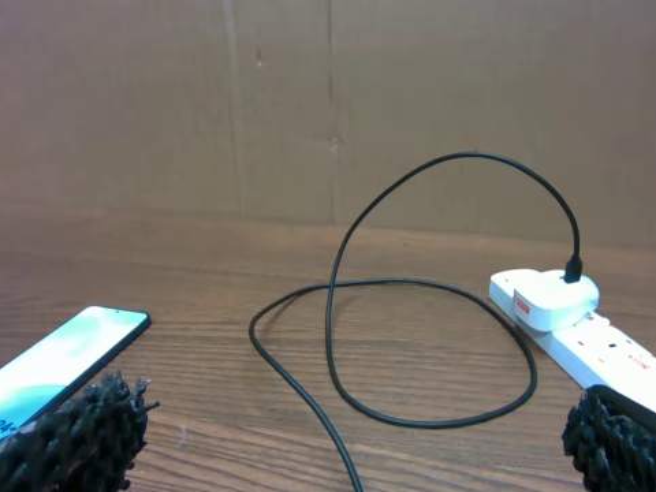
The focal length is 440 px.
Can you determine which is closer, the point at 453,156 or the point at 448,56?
the point at 453,156

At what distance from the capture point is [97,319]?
44.7 cm

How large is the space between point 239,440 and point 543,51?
0.52 metres

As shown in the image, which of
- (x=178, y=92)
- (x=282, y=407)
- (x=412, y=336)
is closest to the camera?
(x=282, y=407)

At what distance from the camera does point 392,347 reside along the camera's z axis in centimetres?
39.6

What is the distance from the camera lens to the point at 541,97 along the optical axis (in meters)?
0.52

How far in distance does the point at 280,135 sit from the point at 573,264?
41.8 cm

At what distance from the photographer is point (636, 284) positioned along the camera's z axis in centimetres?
47.1

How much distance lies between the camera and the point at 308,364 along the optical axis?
384 mm

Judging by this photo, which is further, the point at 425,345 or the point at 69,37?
the point at 69,37

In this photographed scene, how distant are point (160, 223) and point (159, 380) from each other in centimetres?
36.3

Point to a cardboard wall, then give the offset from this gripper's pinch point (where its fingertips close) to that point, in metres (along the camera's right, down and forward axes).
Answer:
(345, 96), offset (0.015, -0.231, 0.488)

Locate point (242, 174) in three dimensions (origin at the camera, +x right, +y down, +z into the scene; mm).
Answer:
(-124, -106, 669)

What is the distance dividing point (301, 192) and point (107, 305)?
0.962 ft

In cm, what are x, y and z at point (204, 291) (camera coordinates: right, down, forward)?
(-13.5, 5.1, 50.4)

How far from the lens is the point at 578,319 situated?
36.5cm

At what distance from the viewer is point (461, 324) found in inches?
16.63

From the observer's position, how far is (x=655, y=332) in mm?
392
